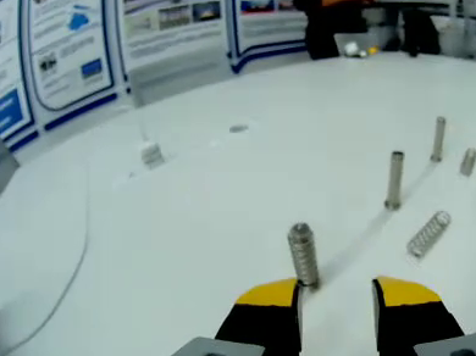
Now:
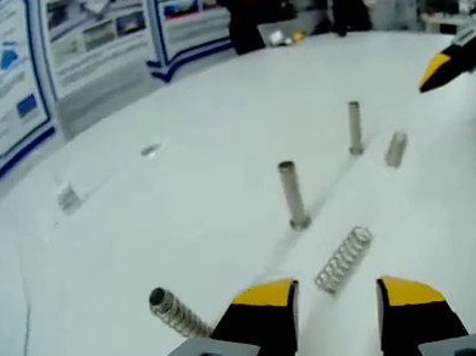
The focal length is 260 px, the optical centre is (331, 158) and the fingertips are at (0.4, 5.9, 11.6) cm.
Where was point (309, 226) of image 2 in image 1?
[399, 208]
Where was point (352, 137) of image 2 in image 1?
[434, 147]
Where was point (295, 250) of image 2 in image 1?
[386, 225]
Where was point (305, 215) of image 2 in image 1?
[399, 198]
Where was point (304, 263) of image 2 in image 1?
[392, 237]
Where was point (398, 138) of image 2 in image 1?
[470, 154]
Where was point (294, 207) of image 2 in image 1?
[393, 190]
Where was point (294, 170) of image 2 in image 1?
[402, 159]
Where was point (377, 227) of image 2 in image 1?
[453, 216]
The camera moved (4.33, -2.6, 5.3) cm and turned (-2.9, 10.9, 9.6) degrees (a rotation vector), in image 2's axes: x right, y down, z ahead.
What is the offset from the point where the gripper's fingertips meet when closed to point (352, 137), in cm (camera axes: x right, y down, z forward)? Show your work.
Same point in image 1: (434, 147)
Lens distortion: too large to triangulate
Estimated depth ≈ 27.8 cm
Right of the camera = (x − centre x) × depth / focal length = (352 − 331) × 27.8 / 260 = 2.2 cm
Down from the camera = (y − centre y) × depth / focal length = (137 − 158) × 27.8 / 260 = -2.2 cm
Offset = (right, down, depth) − fingertips = (2.2, -2.2, 27.8) − (0.4, 5.9, 11.6) = (1.8, -8.1, 16.2) cm
Between the fingers? no
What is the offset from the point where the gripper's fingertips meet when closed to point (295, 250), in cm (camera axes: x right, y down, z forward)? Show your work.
Same point in image 1: (386, 225)
Lens distortion: too large to triangulate
Estimated depth ≈ 18.1 cm
Right of the camera ≈ -2.6 cm
Down from the camera ≈ 6.8 cm
Offset = (right, down, depth) − fingertips = (-2.6, 6.8, 18.1) − (0.4, 5.9, 11.6) = (-3.0, 0.9, 6.5) cm
Between the fingers? no
